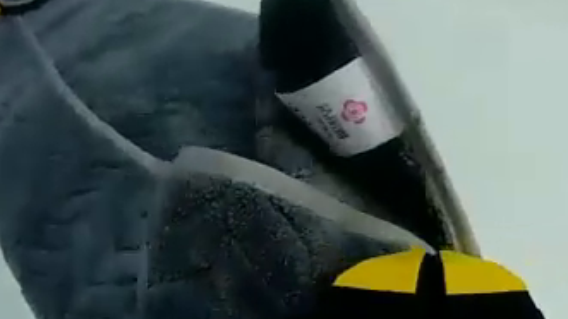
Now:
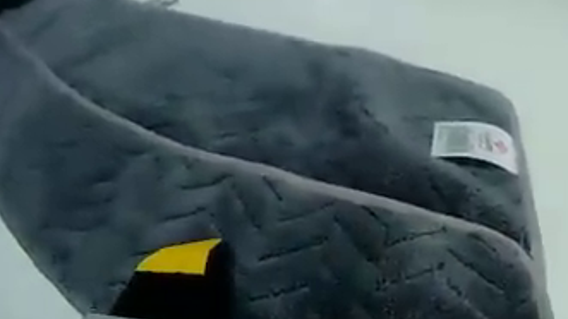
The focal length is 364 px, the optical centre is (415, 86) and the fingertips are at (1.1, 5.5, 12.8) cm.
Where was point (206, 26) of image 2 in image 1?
[216, 14]
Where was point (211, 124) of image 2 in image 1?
[192, 124]
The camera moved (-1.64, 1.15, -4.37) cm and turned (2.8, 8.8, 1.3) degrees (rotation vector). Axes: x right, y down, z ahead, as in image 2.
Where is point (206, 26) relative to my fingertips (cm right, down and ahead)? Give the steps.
Match in image 1: (216, 14)
Lens distortion: significant, but it mostly cancels in the depth
Corrected for the turn = (216, 14) rotated by (-2.8, -8.8, -1.3) degrees = (137, 31)
Parallax in x = 137 − 206 = -69 px
Pixels from centre = 137 − 415 = -278 px
Depth = (focal length × move right − pixels from centre × move ahead) ÷ parallax = (364 × (-1.64) − (-278) × (-4.37)) ÷ (-69) = (-596.96 − 1214.86) ÷ (-69) = -1811.82 ÷ (-69) = 26.3 cm
Right of the camera ≈ -17.3 cm
Down from the camera ≈ -4.9 cm
Offset = (right, down, depth) − fingertips = (-17.3, -4.9, 26.3) − (1.1, 5.5, 12.8) = (-18.4, -10.4, 13.5) cm
Would closing now pinch that exact spot? no
